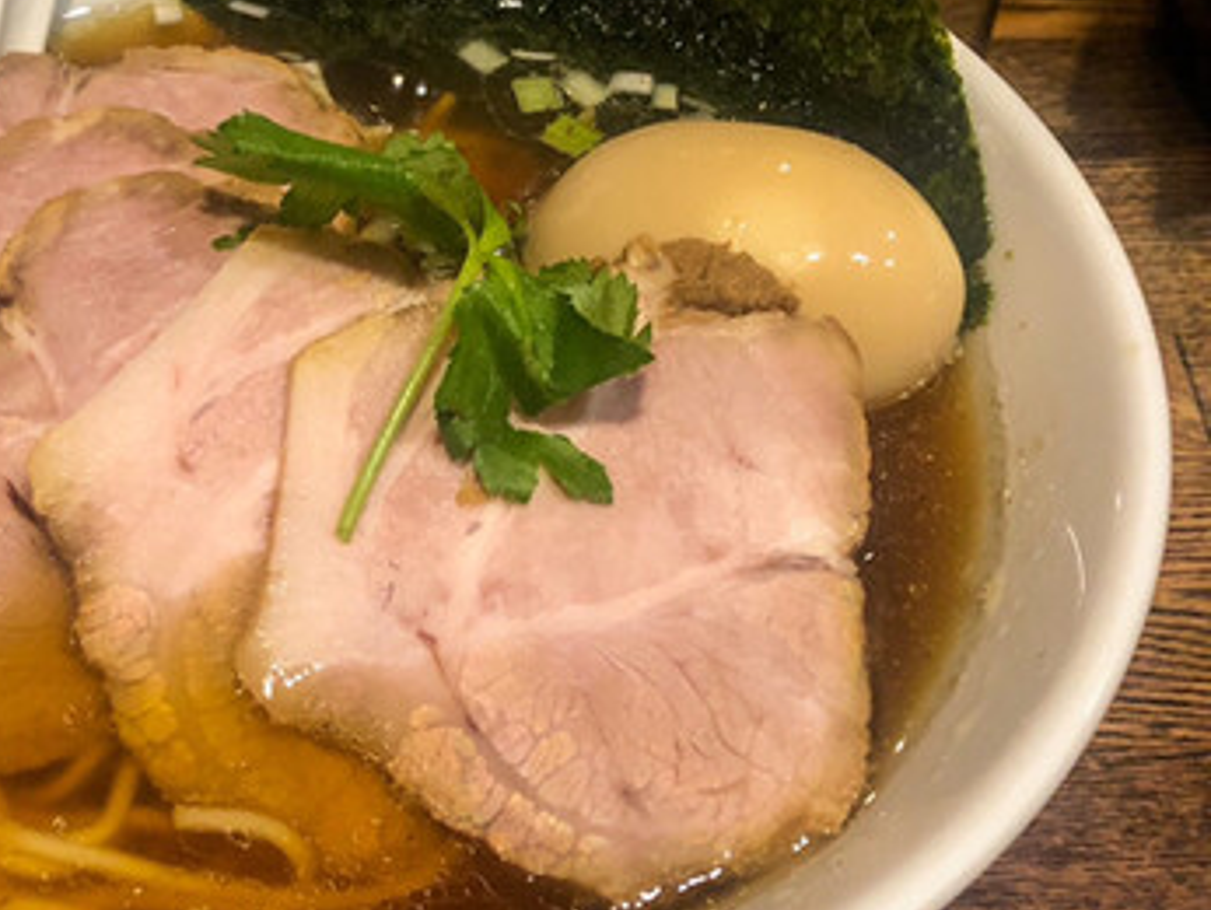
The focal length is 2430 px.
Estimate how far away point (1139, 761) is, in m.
0.348
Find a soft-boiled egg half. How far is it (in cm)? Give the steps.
Location: (778, 225)
Opposite edges: (579, 162), (964, 295)
Span in the image = √((964 - 579)² + (295 - 162)²) = 407 px
Real span ≈ 5.8 cm
Distance = focal length × real span / span in the image = 2430 × 5.8 / 407 = 34.6 cm
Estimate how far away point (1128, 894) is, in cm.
33.5
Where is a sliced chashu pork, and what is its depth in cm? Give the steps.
Location: (589, 607)
Opposite edges: (260, 607), (855, 607)
Span in the image = 855 - 260 = 595 px
Real span ≈ 7.5 cm
Distance = focal length × real span / span in the image = 2430 × 7.5 / 595 = 30.6 cm
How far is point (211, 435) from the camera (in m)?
0.319
